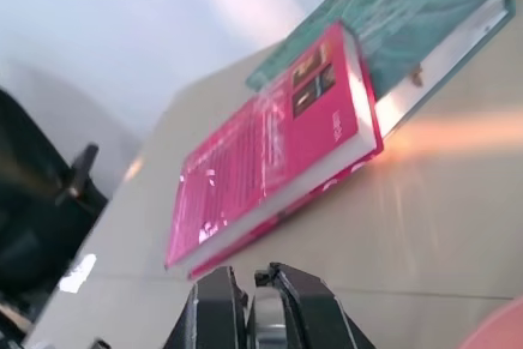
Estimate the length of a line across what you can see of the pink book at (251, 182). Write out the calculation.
Actual size: about 24.6 cm
Endpoints: (167, 260), (367, 77)
Apparent size = sqrt((367 - 167)^2 + (260 - 77)^2) = 271 px
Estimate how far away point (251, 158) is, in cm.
42.9
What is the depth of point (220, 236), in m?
0.43
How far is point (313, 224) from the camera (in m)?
0.40
